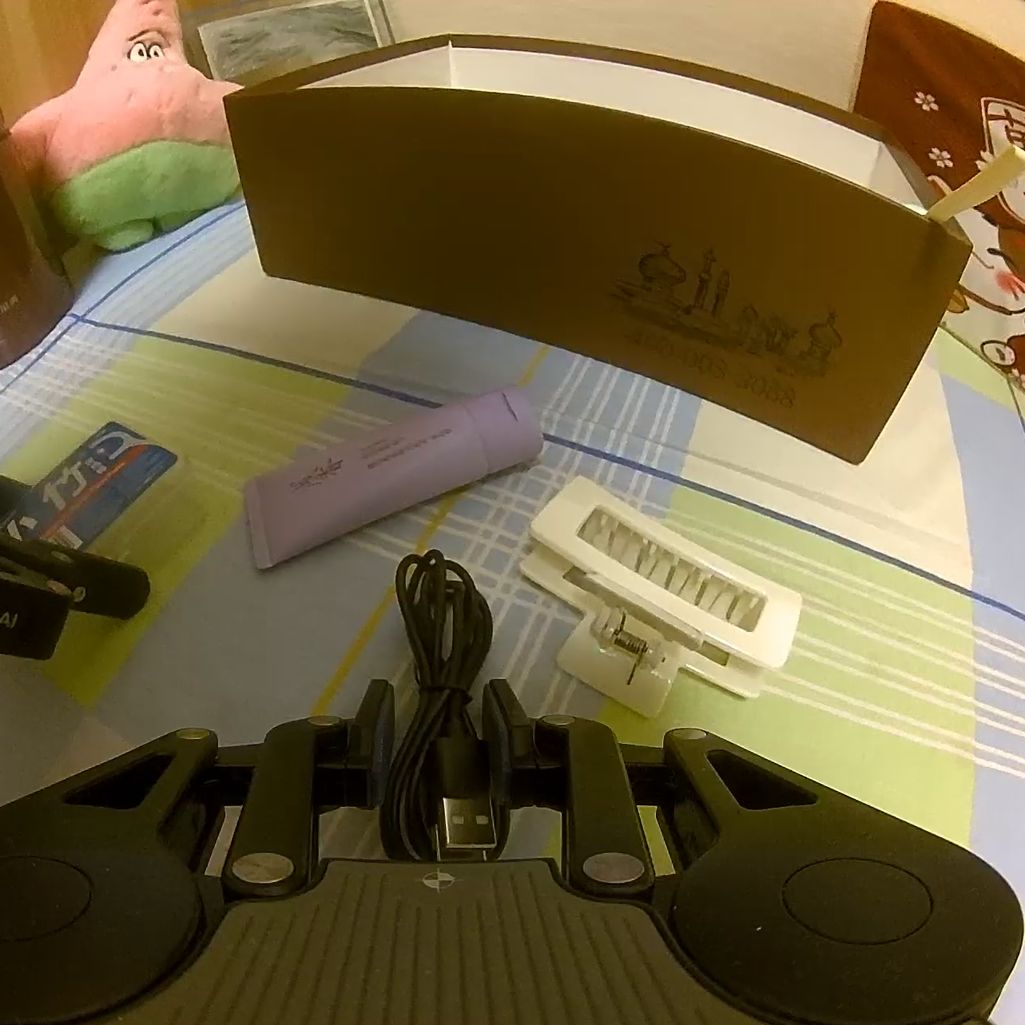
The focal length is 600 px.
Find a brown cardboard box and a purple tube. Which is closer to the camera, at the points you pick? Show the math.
Brown cardboard box: at (733, 240), depth ≈ 17.8 cm
Purple tube: at (334, 492), depth ≈ 20.6 cm
Compare the depths: 17.8 < 20.6
Closer to the camera: brown cardboard box
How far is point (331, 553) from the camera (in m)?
0.207
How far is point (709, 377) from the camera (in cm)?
23.4
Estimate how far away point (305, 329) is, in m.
0.287
